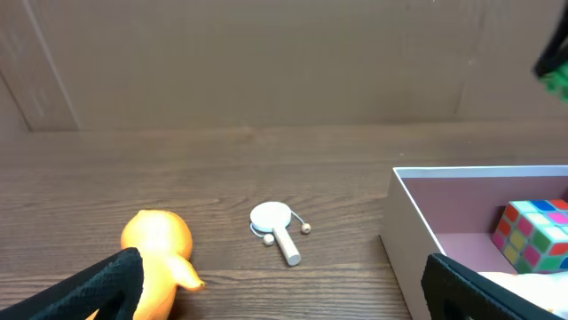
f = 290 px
Prompt: Is the tool tip left of the orange toy?
Response: no

Prompt: Is the tool tip left of the cube?
Response: yes

Prompt: Sideways move to line up with the wooden handle, please. Reply in plain English.
Response: It comes to 1 mm right.

Prompt: Tell me how much farther the gripper must advance to line up with the orange toy. Reply in plain English.
Response: Looks like 136 mm.

